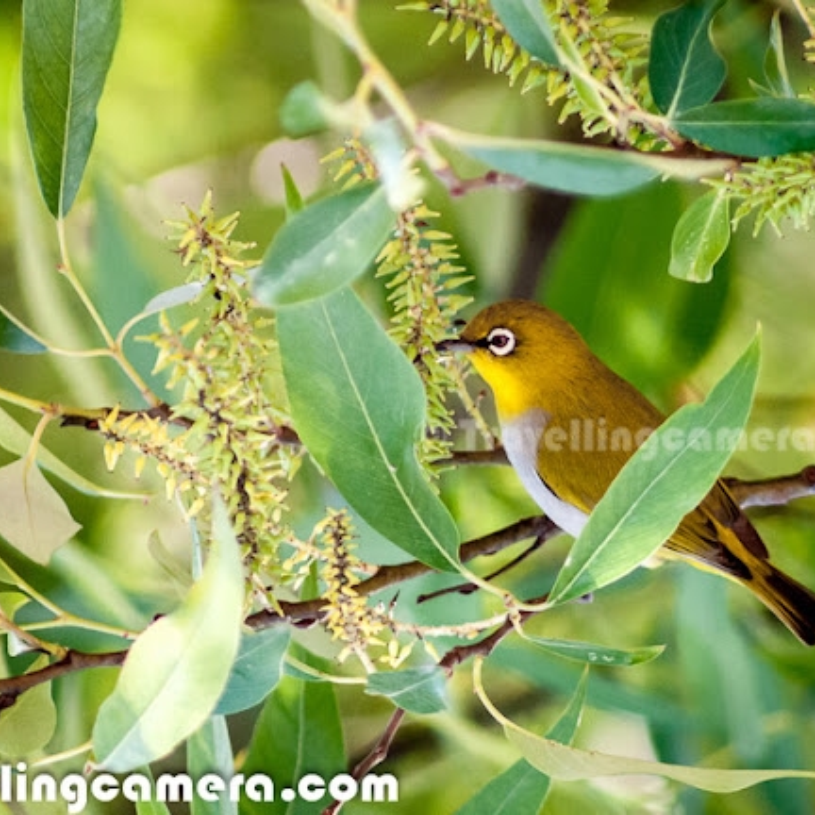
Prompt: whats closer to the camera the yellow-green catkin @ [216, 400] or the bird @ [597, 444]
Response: the yellow-green catkin

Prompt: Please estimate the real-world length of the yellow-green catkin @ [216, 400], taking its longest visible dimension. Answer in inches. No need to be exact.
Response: 3 in

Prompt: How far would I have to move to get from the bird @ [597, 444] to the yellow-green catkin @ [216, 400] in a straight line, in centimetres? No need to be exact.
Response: 10 cm

